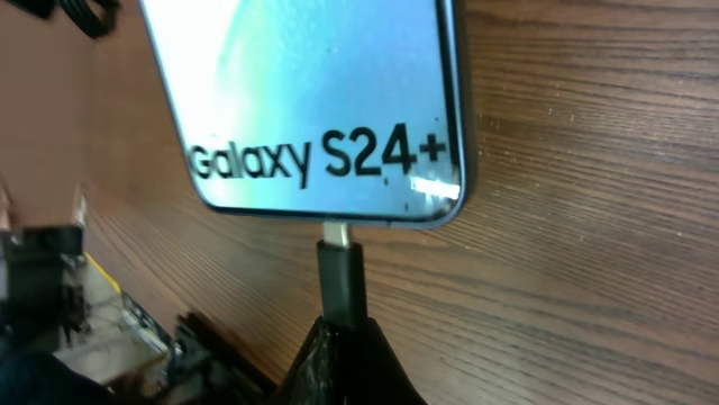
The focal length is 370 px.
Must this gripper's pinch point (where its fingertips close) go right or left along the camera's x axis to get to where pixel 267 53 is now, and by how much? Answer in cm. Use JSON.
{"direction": "left", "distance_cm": 1.7}

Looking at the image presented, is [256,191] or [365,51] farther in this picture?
[256,191]

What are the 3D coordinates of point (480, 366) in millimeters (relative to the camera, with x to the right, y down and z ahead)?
(85, 113, 248)

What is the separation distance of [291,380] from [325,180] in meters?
0.037

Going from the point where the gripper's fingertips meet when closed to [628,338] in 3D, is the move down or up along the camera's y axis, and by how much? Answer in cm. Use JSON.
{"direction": "down", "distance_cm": 4.0}

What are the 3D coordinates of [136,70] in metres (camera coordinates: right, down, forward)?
(-0.335, -0.199, 0.550)

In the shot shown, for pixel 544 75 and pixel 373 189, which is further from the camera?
pixel 544 75

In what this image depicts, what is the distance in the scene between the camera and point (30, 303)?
3.274 meters

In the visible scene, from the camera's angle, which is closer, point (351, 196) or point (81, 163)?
point (351, 196)

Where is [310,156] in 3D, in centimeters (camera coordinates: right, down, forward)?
(-0.9, -0.9, 7.3)

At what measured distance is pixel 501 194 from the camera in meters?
0.237

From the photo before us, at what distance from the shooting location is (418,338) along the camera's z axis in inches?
10.88

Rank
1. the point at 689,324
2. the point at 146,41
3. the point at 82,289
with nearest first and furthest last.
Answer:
the point at 689,324, the point at 146,41, the point at 82,289

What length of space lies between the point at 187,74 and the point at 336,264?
56mm

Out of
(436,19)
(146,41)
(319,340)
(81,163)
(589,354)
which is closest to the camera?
(436,19)

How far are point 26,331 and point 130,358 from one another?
1160 millimetres

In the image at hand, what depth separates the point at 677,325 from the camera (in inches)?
7.32

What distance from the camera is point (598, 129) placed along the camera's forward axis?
0.204 meters

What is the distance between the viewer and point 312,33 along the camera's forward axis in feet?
0.211

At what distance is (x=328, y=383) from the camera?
0.061 metres

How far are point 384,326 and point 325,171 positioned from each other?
9.80 inches

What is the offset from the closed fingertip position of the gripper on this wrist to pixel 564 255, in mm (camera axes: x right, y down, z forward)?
(124, -2, 121)

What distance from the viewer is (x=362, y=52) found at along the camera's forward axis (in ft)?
0.198

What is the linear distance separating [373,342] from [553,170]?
19.0 centimetres

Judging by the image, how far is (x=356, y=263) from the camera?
8.4 centimetres

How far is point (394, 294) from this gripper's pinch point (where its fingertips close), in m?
0.199

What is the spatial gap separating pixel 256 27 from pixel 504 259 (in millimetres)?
215
